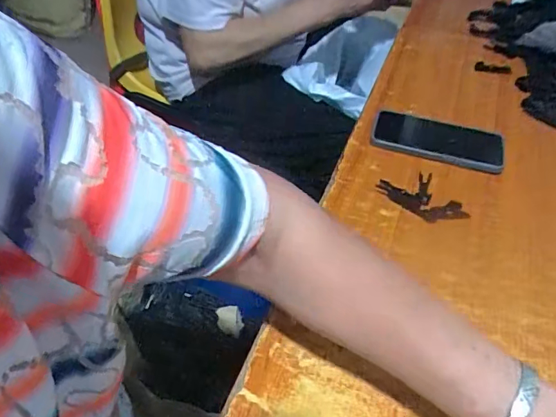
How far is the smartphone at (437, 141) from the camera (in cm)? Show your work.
Opposite edges: (373, 126), (504, 156)
Real span across the view ≈ 17.5 cm
Apparent span = √((504 − 373)² + (156 − 126)²) = 134 px
Focal length ≈ 460 px
Distance from the camera = focal length × real span / apparent span = 460 × 17.5 / 134 = 60.1 cm
